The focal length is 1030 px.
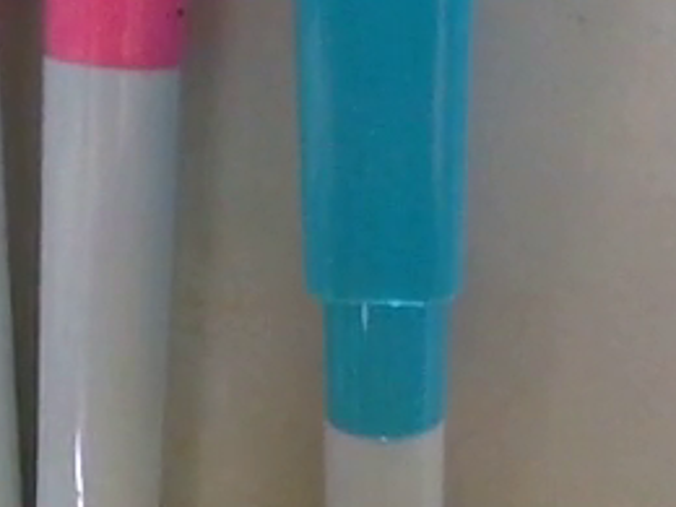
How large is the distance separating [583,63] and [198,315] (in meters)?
0.034

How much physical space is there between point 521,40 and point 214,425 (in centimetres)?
3.8

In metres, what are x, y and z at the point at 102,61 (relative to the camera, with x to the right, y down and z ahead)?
(-0.015, -0.012, 0.068)

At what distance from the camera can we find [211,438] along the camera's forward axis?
0.083m

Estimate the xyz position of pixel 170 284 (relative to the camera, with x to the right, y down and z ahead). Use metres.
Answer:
(-0.013, 0.002, 0.078)

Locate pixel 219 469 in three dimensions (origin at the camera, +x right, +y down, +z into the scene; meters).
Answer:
(-0.010, 0.018, 0.084)

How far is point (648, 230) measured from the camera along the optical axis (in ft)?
0.248

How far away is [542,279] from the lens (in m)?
0.077

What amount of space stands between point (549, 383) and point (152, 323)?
0.102ft

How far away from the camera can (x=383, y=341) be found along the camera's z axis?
7.0 centimetres

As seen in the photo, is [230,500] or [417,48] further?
[230,500]

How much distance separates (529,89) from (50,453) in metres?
0.045

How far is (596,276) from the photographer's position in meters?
0.077

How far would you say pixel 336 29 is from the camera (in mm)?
63

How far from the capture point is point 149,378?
0.079m

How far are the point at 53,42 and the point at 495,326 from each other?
0.038 meters

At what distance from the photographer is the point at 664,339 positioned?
78 millimetres

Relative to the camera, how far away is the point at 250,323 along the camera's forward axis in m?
0.080

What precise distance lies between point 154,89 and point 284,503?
0.117ft
